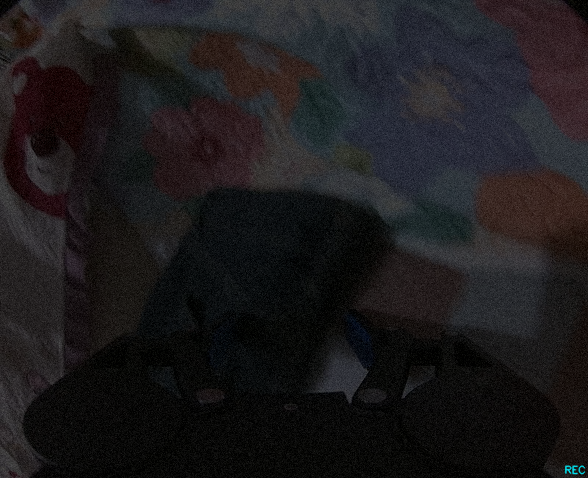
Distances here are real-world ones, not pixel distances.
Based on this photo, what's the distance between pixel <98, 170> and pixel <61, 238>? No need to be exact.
Estimated: 4 inches.
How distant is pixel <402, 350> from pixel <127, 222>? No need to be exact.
15 inches
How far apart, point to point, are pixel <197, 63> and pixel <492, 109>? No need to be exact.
Straight line: 12 inches.
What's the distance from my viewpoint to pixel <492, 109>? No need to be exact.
Around 5 inches.
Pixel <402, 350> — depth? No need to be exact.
That's 3 inches.
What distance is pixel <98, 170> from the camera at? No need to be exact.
The camera is 11 inches from pixel <98, 170>.
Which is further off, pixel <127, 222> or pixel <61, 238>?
That's pixel <127, 222>.
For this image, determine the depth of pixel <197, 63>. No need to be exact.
Its depth is about 10 inches.
